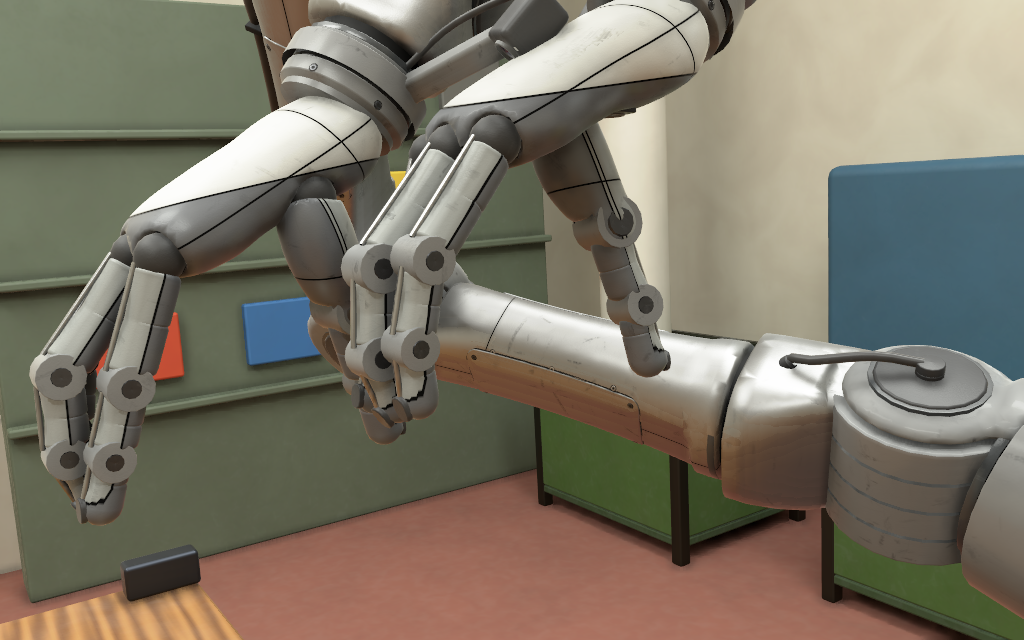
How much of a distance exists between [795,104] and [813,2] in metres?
0.383

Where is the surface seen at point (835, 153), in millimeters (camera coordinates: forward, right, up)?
(3407, 1241, 639)

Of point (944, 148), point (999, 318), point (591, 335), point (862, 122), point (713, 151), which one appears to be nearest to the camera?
point (591, 335)

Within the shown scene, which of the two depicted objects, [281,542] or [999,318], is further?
[281,542]

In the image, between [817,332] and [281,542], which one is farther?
[817,332]

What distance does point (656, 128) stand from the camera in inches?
132.23

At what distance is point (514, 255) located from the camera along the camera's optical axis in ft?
12.326

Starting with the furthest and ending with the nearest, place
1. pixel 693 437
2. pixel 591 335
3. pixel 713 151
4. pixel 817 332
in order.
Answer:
1. pixel 713 151
2. pixel 817 332
3. pixel 591 335
4. pixel 693 437

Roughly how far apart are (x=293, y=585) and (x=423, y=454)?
0.861m

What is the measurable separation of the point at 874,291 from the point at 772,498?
2623 mm

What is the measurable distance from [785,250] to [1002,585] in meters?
3.341

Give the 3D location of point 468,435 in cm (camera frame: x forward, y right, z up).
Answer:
(370.8, -18.2, -48.2)

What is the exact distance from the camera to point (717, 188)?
3.921 m

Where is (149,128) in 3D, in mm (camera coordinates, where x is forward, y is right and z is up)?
(2901, -1184, 626)

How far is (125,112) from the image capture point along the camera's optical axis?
2.857m

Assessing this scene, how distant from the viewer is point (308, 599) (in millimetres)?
2765

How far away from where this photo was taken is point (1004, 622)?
214.3cm

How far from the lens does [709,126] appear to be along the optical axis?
3915 mm

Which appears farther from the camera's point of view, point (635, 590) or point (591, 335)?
point (635, 590)

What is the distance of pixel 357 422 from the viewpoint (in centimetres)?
341.7

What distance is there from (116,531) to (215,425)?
18.17 inches

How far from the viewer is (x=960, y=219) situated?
2680mm

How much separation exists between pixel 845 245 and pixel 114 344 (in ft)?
9.827
